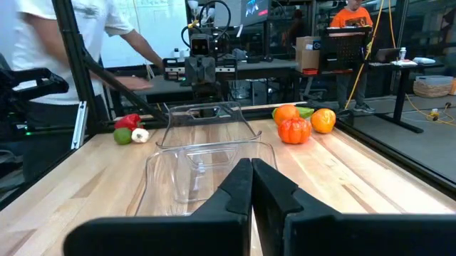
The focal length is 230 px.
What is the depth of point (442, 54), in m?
3.138
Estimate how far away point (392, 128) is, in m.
2.500
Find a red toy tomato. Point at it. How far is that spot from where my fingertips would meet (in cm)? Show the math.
Where the fingertips would meet: pixel (254, 168), depth ≈ 10.9 cm
Red toy tomato: pixel (295, 128), depth ≈ 56.4 cm
Ahead = object depth − fingertip depth = 56.4 − 10.9 = 45.5 cm
Right of the fingertips ≈ 14.3 cm
Down from the fingertips ≈ -2.1 cm
Distance = √(ahead² + right² + down²) = √(45.5² + 14.3² + (-2.1)²) = 47.7 cm
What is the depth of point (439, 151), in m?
1.947
